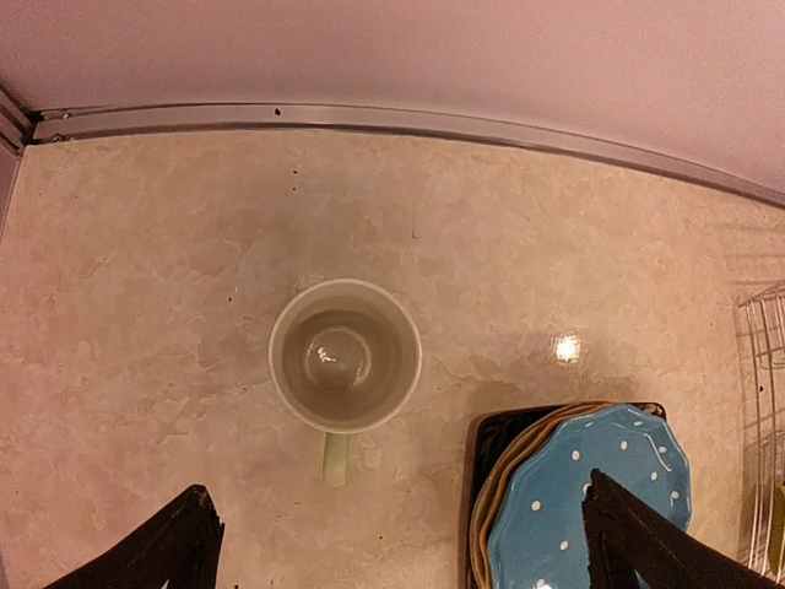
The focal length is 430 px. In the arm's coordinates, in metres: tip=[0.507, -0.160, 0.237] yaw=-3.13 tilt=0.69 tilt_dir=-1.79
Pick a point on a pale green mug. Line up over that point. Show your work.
Pale green mug: at (345, 356)
Going straight down, the gripper lands at: (343, 427)
Offset right in the image ≈ 0.003 m
Offset up in the image ≈ 0.054 m
Image right, in the arm's axes = (cos(yaw), sin(yaw)) = (cos(-3.13), sin(-3.13)) = (-1.000, -0.012)
Image up, in the arm's axes = (-sin(yaw), cos(yaw)) = (0.012, -1.000)
Move = offset right · image right + offset up · image up = 0.003 · (-1.000, -0.012) + 0.054 · (0.012, -1.000) = (-0.002, -0.054) m
Target = tip + move = (0.507, -0.160) + (-0.002, -0.054) = (0.505, -0.214) m
Distance to move = √((-0.002)² + (-0.054)²) = 0.054 m
Lined up before the move (within 0.02 m)? 0.054 ≥ 0.02, so no
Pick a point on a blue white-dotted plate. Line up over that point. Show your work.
Blue white-dotted plate: at (552, 491)
Going straight down, the gripper lands at: (343, 427)
Offset right in the image ≈ 0.141 m
Offset up in the image ≈ -0.051 m
Image right, in the arm's axes = (cos(yaw), sin(yaw)) = (cos(-3.13), sin(-3.13)) = (-1.000, -0.012)
Image up, in the arm's axes = (-sin(yaw), cos(yaw)) = (0.012, -1.000)
Move = offset right · image right + offset up · image up = 0.141 · (-1.000, -0.012) + (-0.051) · (0.012, -1.000) = (-0.142, 0.049) m
Target = tip + move = (0.507, -0.160) + (-0.142, 0.049) = (0.365, -0.111) m
Distance to move = √((-0.142)² + 0.049²) = 0.150 m
Lined up before the move (within 0.02 m)? 0.150 ≥ 0.02, so no
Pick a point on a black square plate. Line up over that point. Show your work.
Black square plate: at (493, 446)
Going straight down, the gripper lands at: (343, 427)
Offset right in the image ≈ 0.109 m
Offset up in the image ≈ -0.017 m
Image right, in the arm's axes = (cos(yaw), sin(yaw)) = (cos(-3.13), sin(-3.13)) = (-1.000, -0.012)
Image up, in the arm's axes = (-sin(yaw), cos(yaw)) = (0.012, -1.000)
Move = offset right · image right + offset up · image up = 0.109 · (-1.000, -0.012) + (-0.017) · (0.012, -1.000) = (-0.109, 0.016) m
Target = tip + move = (0.507, -0.160) + (-0.109, 0.016) = (0.398, -0.144) m
Distance to move = √((-0.109)² + 0.016²) = 0.110 m
Lined up before the move (within 0.02 m)? 0.110 ≥ 0.02, so no
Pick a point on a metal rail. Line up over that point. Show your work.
Metal rail: at (369, 119)
Going straight down, the gripper lands at: (343, 427)
Offset right in the image ≈ 0.022 m
Offset up in the image ≈ 0.267 m
Image right, in the arm's axes = (cos(yaw), sin(yaw)) = (cos(-3.13), sin(-3.13)) = (-1.000, -0.012)
Image up, in the arm's axes = (-sin(yaw), cos(yaw)) = (0.012, -1.000)
Move = offset right · image right + offset up · image up = 0.022 · (-1.000, -0.012) + 0.267 · (0.012, -1.000) = (-0.019, -0.267) m
Target = tip + move = (0.507, -0.160) + (-0.019, -0.267) = (0.488, -0.427) m
Distance to move = √((-0.019)² + (-0.267)²) = 0.268 m
Lined up before the move (within 0.02 m)? 0.268 ≥ 0.02, so no
